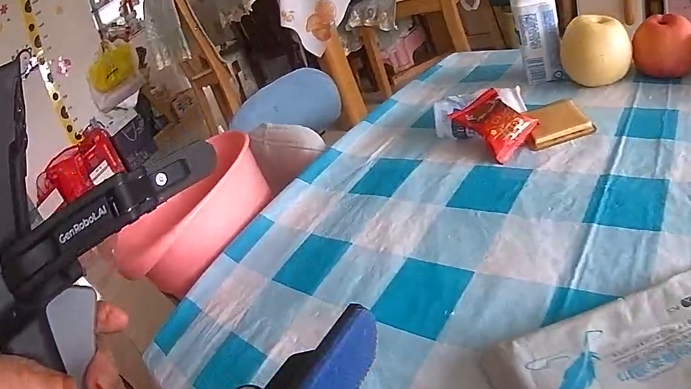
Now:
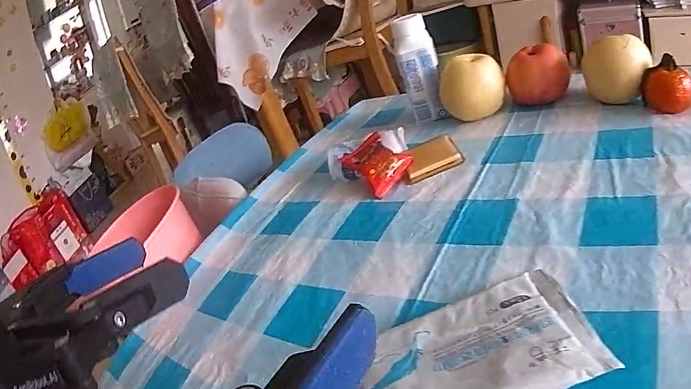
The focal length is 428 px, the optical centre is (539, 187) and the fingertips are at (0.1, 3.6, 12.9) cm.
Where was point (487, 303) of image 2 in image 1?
[665, 300]
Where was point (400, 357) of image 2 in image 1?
[571, 361]
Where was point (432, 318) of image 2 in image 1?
[601, 313]
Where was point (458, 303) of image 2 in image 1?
[630, 297]
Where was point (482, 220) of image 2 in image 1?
[632, 200]
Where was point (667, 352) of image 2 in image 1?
out of view
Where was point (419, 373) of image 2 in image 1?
[602, 384]
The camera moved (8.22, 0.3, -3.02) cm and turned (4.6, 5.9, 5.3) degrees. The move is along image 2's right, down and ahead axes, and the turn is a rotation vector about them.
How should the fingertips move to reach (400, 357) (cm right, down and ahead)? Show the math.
Match in image 1: (571, 361)
Lens distortion: too large to triangulate
Depth by eye: about 21.7 cm
Right of the camera: about -7.7 cm
Down from the camera: about 9.5 cm
From the fingertips = (right, down, depth) - fingertips = (-7.7, 9.5, 21.7) - (0.1, 3.6, 12.9) = (-7.8, 5.9, 8.8) cm
If I closed now, would that point be between the fingertips? no
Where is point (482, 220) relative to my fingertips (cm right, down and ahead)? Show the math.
Match in image 1: (632, 200)
Lens distortion: small
Without the rotation = (632, 200) rotated by (-4.6, -5.9, -5.3) degrees = (589, 227)
Disparity in x = 589 - 482 = 107 px
Pixels from centre = 589 - 539 = 50 px
Depth = (focal length * move right - pixels from centre * move ahead) / disparity = (428 * 8.22 - 50 * (-3.02)) / 107 = (3518.16 - (-151)) / 107 = 3669.16 / 107 = 34.3 cm
Right of the camera = (x - centre x) * depth / focal length = (482 - 539) * 34.3 / 428 = -4.6 cm
Down from the camera = (y - centre y) * depth / focal length = (220 - 187) * 34.3 / 428 = 2.6 cm
From the fingertips = (right, down, depth) - fingertips = (-4.6, 2.6, 34.3) - (0.1, 3.6, 12.9) = (-4.7, -1.0, 21.4) cm
If I closed now, would that point be between the fingertips? no
